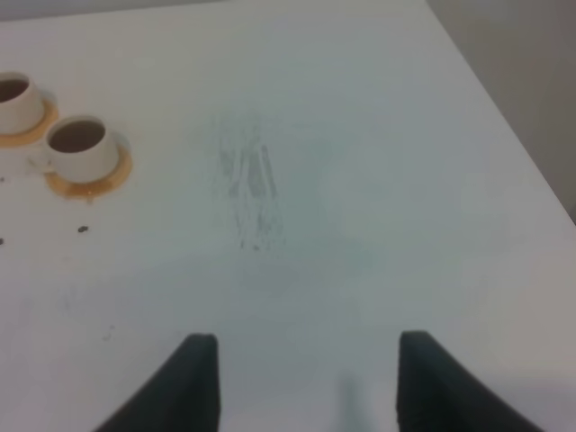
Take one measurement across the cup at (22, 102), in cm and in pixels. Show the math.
Physical size ≈ 5.6 cm
Edge pixels: (22, 74), (22, 131)
Size in the image = 131 - 74 = 57 px
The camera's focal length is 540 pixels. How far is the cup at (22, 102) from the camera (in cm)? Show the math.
Depth = focal length · physical size / size in the image = 540 · 5.6 / 57 = 53.1 cm
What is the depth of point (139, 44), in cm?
62.9
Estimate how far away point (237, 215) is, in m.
0.465
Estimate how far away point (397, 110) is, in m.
0.553
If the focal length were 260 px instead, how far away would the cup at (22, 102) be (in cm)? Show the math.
Depth = focal length · physical size / size in the image = 260 · 5.6 / 57 = 25.5 cm
